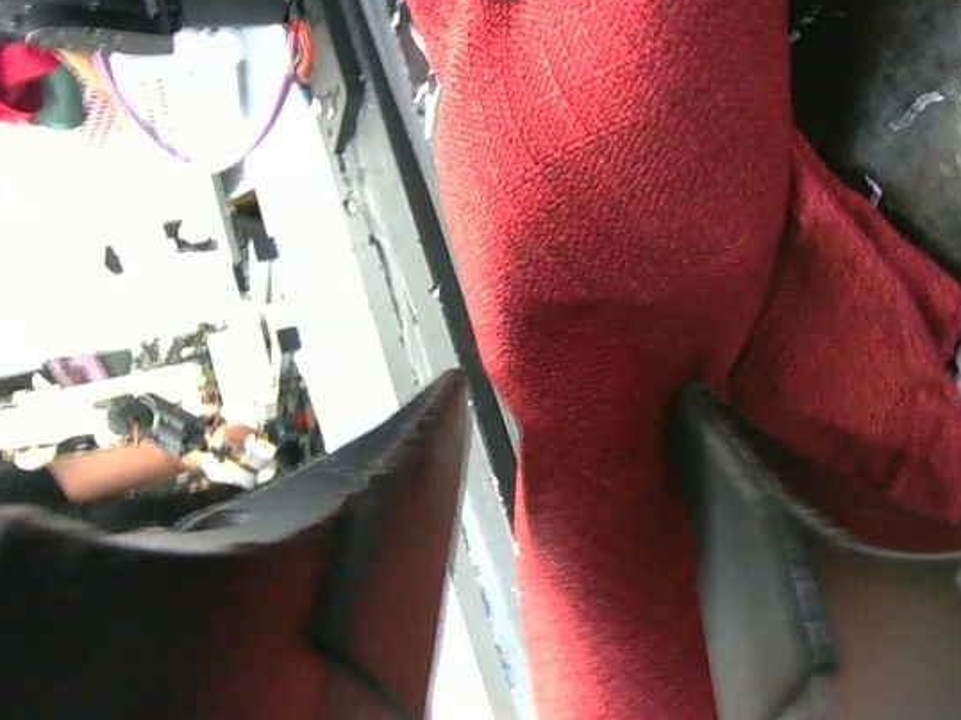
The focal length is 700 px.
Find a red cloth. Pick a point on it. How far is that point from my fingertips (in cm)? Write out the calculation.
Where the fingertips would meet: pixel (566, 390), depth: about 14.9 cm
Red cloth: pixel (652, 233), depth: about 9.7 cm
Ahead = object depth - fingertip depth = 9.7 - 14.9 = -5.2 cm
Right of the fingertips: about 1.3 cm
Down from the fingertips: about -2.8 cm
Distance = sqrt(ahead^2 + right^2 + down^2) = sqrt((-5.2)^2 + 1.3^2 + (-2.8)^2) = 6.0 cm
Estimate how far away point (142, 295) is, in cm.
268.1
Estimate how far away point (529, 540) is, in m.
0.123
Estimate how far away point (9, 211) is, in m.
2.460
